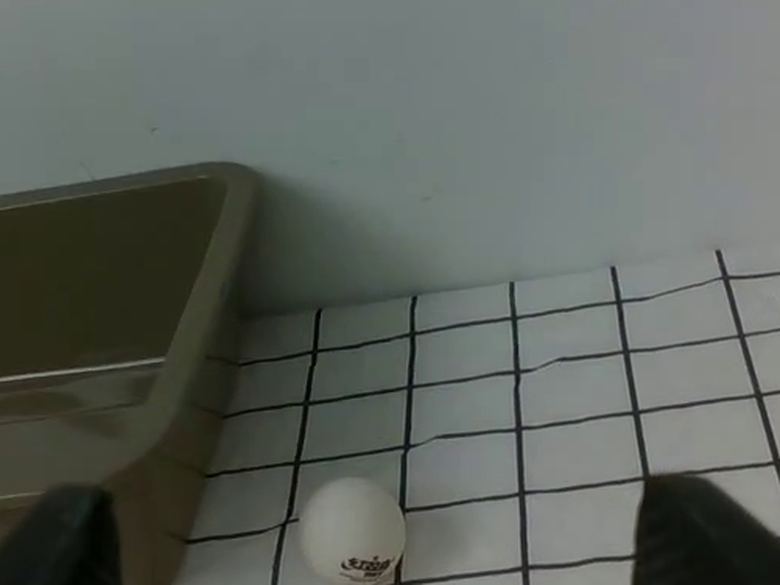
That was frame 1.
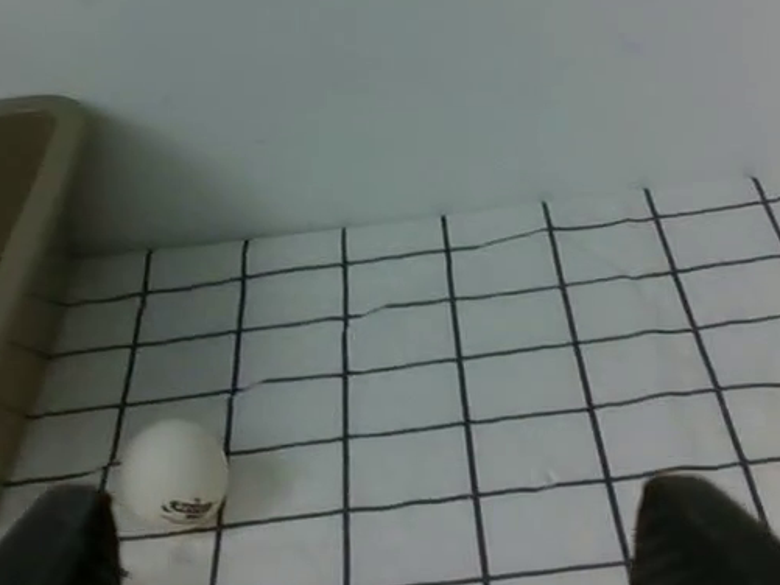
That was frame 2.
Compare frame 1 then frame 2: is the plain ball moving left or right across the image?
left
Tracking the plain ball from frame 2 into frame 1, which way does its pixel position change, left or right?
right
